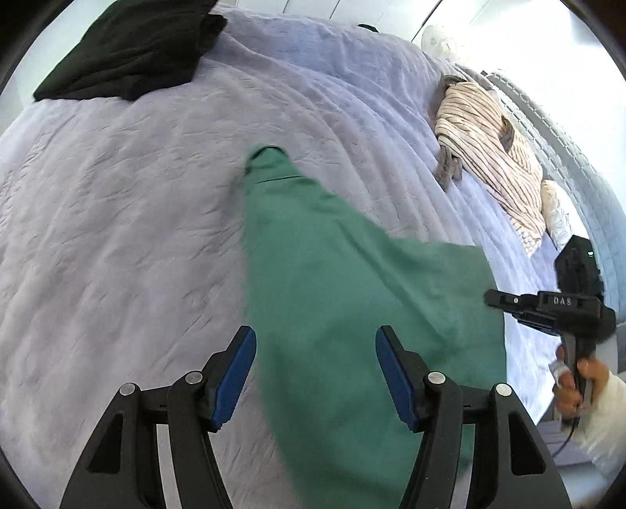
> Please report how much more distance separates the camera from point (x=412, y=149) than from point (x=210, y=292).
About 8 inches
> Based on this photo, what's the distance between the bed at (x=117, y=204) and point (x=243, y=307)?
About 8 inches
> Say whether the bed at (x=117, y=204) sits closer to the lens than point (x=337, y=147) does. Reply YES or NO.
YES
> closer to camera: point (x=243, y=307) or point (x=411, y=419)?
Point (x=411, y=419)
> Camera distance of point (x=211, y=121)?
About 12 inches
